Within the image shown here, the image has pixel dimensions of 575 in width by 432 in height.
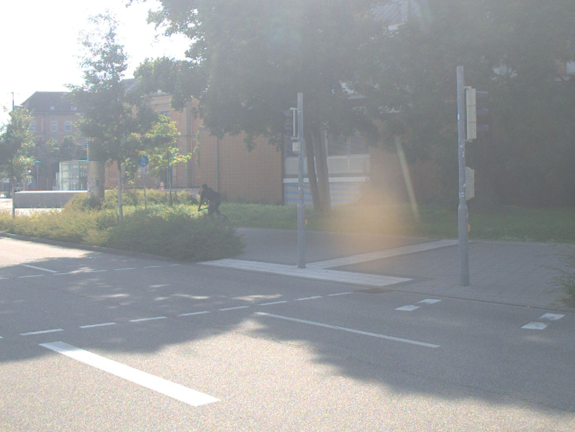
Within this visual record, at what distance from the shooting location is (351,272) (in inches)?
547

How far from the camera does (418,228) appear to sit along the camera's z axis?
2050 centimetres

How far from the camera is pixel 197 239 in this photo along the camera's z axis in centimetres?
1722

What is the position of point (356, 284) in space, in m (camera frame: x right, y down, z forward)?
(1.21, 1.14, 12.48)

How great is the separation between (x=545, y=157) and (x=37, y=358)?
918 inches

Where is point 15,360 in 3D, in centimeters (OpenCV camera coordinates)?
(-261, 132, 688)

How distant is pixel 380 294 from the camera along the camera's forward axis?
11139 mm

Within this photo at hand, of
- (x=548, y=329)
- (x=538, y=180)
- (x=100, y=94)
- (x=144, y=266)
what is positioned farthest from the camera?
(x=538, y=180)

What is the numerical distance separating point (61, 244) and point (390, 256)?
1216 cm

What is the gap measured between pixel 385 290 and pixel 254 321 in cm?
346

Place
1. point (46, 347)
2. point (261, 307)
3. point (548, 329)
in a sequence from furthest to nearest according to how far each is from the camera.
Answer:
point (261, 307) > point (548, 329) > point (46, 347)

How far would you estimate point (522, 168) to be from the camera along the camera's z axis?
99.3 ft

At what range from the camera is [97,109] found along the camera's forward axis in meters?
20.4

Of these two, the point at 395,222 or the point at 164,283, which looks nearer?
the point at 164,283

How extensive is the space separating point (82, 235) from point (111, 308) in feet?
41.8

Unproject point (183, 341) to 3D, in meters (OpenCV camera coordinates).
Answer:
(-1.12, 1.28, 7.70)

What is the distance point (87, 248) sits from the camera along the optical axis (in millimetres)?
21548

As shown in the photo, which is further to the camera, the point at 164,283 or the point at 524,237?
the point at 524,237

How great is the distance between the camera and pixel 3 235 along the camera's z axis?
29.1 meters

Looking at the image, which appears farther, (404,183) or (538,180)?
(404,183)

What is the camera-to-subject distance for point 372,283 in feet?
41.2

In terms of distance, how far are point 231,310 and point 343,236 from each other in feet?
37.5

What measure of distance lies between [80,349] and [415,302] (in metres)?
5.01
